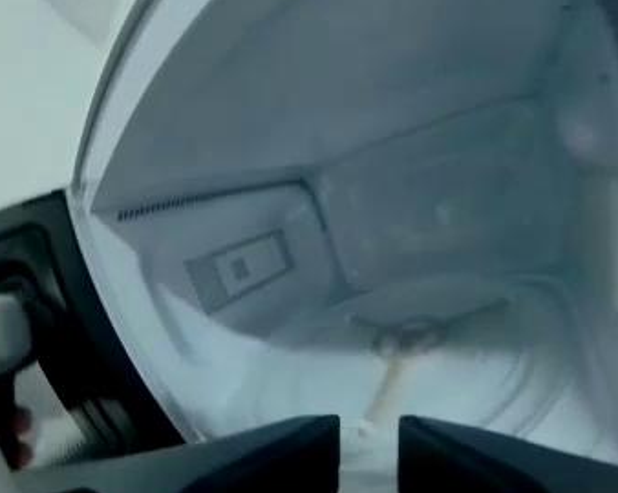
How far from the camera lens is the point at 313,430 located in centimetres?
7.9

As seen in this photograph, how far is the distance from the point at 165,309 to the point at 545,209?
1.183ft

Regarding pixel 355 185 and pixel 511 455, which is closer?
pixel 511 455

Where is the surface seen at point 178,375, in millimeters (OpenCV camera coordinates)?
(-107, 98, 200)

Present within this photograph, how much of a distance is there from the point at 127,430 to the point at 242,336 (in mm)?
133

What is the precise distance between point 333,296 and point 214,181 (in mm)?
204

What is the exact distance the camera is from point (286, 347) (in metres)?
0.260

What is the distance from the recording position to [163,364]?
0.197 metres

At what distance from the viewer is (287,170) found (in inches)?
11.94

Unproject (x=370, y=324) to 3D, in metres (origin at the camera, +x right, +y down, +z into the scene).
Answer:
(0.057, 0.074, 0.249)

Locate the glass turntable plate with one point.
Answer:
(458, 344)

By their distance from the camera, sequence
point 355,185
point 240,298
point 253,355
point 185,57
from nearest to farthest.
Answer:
1. point 185,57
2. point 253,355
3. point 240,298
4. point 355,185

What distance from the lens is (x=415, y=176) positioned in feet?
0.990

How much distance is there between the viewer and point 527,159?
21.9 cm

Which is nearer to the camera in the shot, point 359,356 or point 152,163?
point 152,163

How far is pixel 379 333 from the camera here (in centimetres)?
22.7

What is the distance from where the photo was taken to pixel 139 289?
197 mm

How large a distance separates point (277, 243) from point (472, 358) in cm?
25.5
